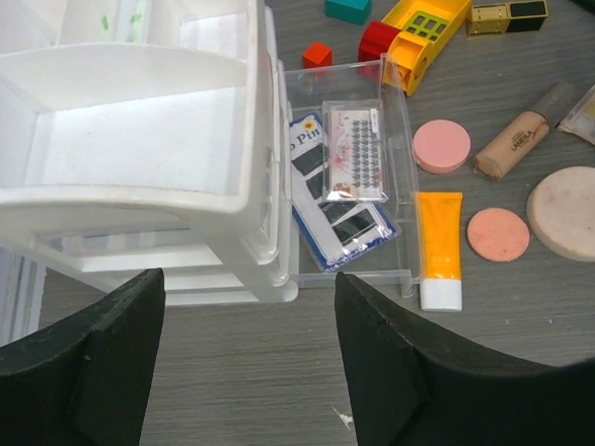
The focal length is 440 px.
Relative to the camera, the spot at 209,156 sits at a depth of 0.258m.
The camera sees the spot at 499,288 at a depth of 0.414m.
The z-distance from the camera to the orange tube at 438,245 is 0.416m.
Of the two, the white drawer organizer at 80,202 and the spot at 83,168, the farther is the spot at 83,168.
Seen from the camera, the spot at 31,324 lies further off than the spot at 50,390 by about 0.391m.
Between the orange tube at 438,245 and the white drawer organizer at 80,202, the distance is 0.319m.
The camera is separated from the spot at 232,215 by 0.218m.
